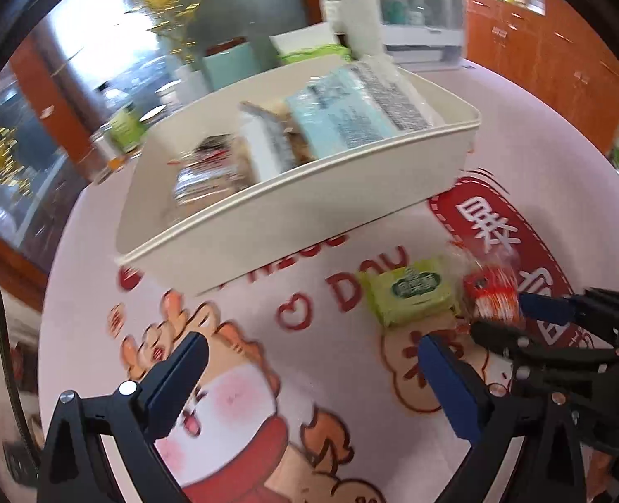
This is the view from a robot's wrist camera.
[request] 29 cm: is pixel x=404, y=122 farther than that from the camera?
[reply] no
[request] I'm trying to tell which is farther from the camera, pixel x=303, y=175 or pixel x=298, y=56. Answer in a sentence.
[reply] Pixel x=298, y=56, it's more distant.
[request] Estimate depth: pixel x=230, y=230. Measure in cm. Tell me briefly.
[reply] 16.4 cm or so.
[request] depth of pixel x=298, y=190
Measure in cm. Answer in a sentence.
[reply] Pixel x=298, y=190 sits about 15.7 cm away.
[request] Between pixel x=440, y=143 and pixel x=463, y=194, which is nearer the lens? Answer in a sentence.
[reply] Pixel x=440, y=143 is in front.
